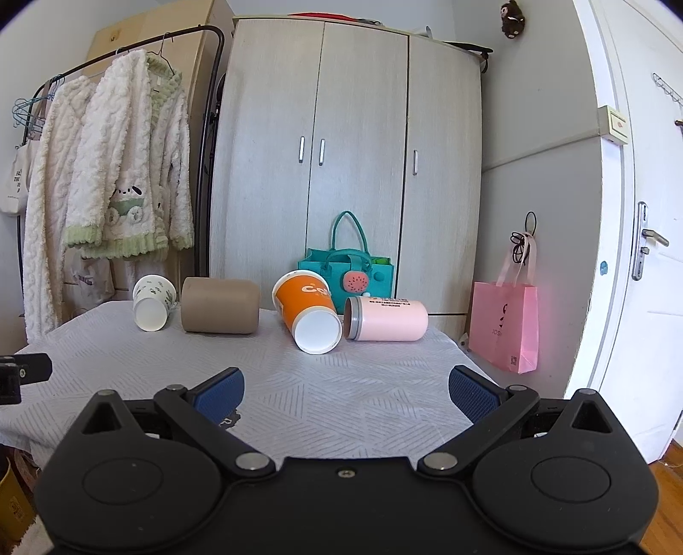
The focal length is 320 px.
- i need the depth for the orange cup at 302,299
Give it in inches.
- Somewhere near 15.6 in.
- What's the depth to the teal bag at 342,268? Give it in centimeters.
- Approximately 94.5 cm.
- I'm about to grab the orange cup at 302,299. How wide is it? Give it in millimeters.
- The orange cup at 302,299: about 66 mm.
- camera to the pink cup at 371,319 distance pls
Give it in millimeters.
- The pink cup at 371,319 sits about 414 mm away.
